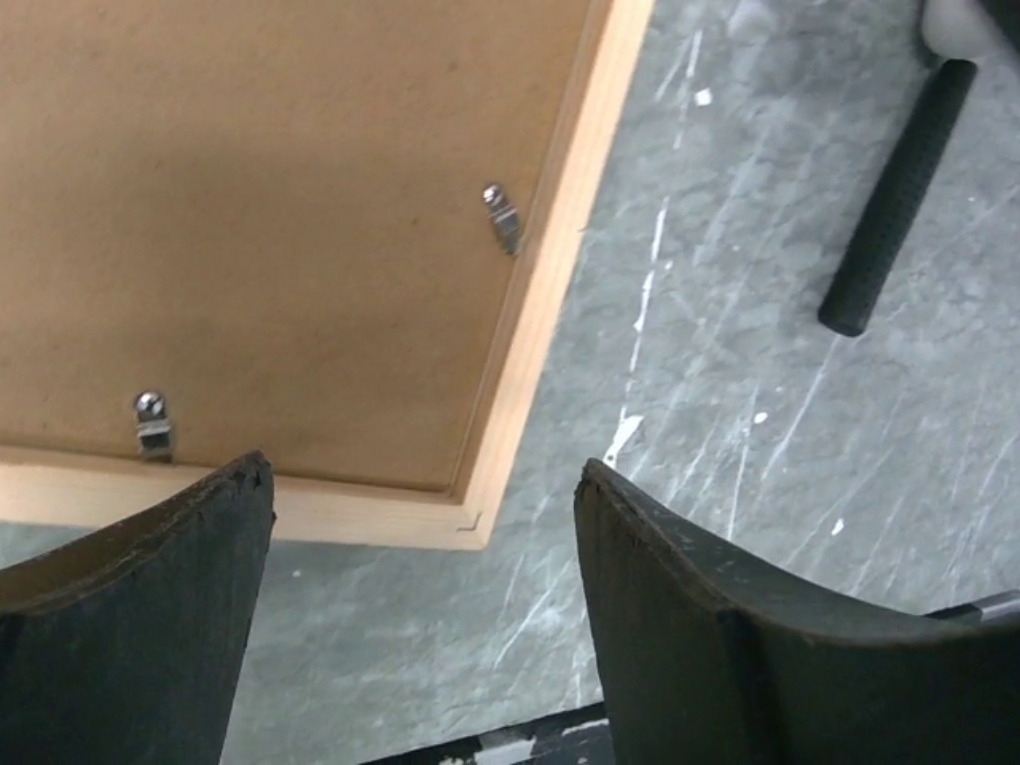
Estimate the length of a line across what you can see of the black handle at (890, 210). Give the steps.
True size ≈ 12.7 cm
Endpoints: (837, 330), (958, 61)
Apparent size = √((958 − 837)² + (330 − 61)²) = 295 px
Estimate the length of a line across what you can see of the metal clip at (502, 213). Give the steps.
True size ≈ 2.2 cm
Endpoints: (492, 184), (517, 251)
Apparent size = √((517 − 492)² + (251 − 184)²) = 72 px
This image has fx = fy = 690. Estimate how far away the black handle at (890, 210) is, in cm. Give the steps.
Depth = focal length × true size ÷ apparent size = 690 × 12.7 ÷ 295 = 29.7 cm
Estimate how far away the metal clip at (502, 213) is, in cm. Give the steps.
Depth = focal length × true size ÷ apparent size = 690 × 2.2 ÷ 72 = 21.1 cm
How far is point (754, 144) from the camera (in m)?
0.266
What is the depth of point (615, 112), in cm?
20.7
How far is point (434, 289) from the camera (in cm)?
20.5
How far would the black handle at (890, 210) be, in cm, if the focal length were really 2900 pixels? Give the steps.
Depth = focal length × true size ÷ apparent size = 2900 × 12.7 ÷ 295 = 124.8 cm
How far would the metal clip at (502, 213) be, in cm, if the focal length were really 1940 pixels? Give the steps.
Depth = focal length × true size ÷ apparent size = 1940 × 2.2 ÷ 72 = 59.3 cm
